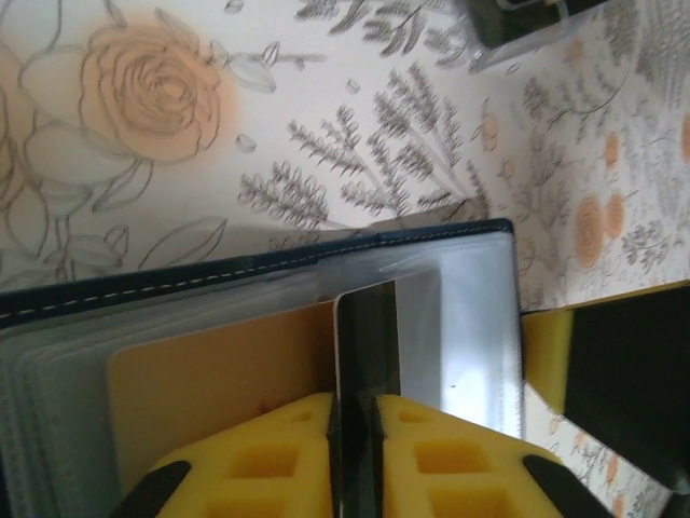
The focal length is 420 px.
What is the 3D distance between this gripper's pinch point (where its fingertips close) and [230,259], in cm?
4.5

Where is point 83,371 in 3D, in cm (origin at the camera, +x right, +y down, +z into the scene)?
(-4.7, 2.0, 7.3)

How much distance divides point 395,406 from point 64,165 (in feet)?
0.247

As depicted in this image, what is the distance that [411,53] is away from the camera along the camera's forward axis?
0.130 m

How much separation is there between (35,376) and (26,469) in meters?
0.015

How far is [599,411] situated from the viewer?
0.129 meters

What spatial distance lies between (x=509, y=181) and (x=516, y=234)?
0.075 ft

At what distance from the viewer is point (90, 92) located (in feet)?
0.249

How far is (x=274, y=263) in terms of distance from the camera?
0.101 meters

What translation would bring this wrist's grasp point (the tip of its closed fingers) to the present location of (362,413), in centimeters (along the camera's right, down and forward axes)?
(0.1, 0.1, 0.3)

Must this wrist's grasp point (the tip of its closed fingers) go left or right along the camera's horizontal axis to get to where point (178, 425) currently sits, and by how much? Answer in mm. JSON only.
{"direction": "left", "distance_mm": 35}

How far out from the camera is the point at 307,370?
0.320 feet

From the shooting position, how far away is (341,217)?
11.6 cm

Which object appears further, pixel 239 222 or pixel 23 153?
pixel 239 222

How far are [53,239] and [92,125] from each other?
0.071 ft

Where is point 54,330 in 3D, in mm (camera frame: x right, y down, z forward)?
(-51, 12, 72)

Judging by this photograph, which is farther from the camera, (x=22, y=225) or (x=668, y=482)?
(x=668, y=482)

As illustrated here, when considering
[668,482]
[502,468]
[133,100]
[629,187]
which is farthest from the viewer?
[629,187]

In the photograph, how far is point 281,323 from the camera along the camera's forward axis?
0.309 feet

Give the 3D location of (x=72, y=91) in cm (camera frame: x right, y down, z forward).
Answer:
(-4.9, -3.0, 7.4)

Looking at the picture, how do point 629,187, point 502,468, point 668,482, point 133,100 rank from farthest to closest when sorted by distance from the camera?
point 629,187, point 668,482, point 133,100, point 502,468

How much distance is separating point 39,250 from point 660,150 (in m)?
0.373

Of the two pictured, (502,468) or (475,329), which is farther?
(475,329)

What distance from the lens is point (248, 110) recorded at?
0.316ft

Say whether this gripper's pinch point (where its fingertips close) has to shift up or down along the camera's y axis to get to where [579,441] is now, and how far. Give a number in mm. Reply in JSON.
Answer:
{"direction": "down", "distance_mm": 68}

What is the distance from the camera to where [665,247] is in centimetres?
32.6
